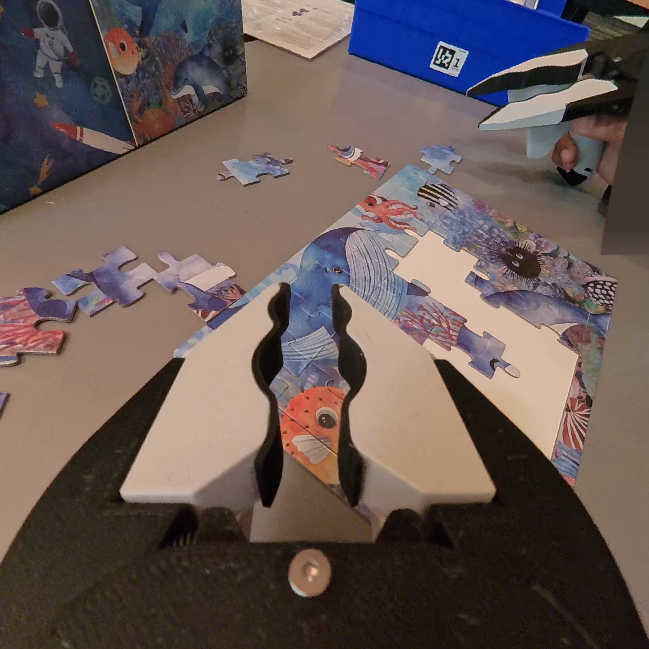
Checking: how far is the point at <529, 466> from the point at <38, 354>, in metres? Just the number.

0.214

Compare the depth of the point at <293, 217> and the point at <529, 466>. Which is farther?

point at <293, 217>

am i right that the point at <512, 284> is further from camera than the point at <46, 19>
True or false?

True

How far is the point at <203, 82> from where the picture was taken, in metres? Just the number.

0.322

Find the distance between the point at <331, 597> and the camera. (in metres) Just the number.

0.048

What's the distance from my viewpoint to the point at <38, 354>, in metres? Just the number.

0.179

